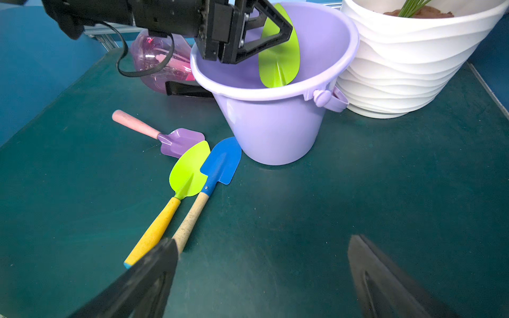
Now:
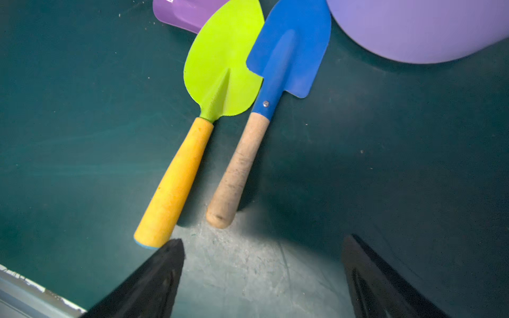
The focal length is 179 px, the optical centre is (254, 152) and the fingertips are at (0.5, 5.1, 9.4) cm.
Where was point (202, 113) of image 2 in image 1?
[175, 194]
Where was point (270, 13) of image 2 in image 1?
[213, 148]
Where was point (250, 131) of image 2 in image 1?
[197, 201]
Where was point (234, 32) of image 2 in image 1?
[196, 156]
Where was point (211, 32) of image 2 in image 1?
[186, 157]
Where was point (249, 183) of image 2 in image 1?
[195, 231]
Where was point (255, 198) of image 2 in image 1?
[198, 241]
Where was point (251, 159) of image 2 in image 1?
[196, 215]
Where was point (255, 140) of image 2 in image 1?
[199, 205]
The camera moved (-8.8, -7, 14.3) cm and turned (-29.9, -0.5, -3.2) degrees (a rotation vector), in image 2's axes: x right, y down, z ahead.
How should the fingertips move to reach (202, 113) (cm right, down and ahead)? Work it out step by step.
Same point in image 1: (175, 194)
Lens distortion: small, but non-square pixels can throw off triangulation
Depth by eye ≈ 16.4 cm
Right of the camera ≈ -4.7 cm
Down from the camera ≈ -3.4 cm
From the fingertips = (right, down, depth) − fingertips = (-4.7, -3.4, 16.4) − (0.5, 5.1, 9.4) = (-5.2, -8.5, 7.0) cm
If I closed now, would that point be between the fingertips? no
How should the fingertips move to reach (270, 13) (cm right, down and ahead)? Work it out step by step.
Same point in image 1: (213, 148)
Lens distortion: small
With the camera's turn undone = (213, 148) rotated by (29.9, 0.5, 3.2) degrees = (211, 41)
Parallax in x = 211 − 270 = -59 px
Pixels from centre = 211 − 254 = -43 px
Depth = (focal length × move right − pixels from centre × move ahead) / parallax = (179 × (-8.8) − (-43) × 14.3) / (-59) = (-1575.2 − (-614.9)) / (-59) = -960.3 / (-59) = 16.3 cm
Right of the camera ≈ 1.4 cm
Down from the camera ≈ -11.8 cm
From the fingertips = (right, down, depth) − fingertips = (1.4, -11.8, 16.3) − (0.5, 5.1, 9.4) = (0.9, -16.9, 6.9) cm
If I closed now, would that point be between the fingertips? no
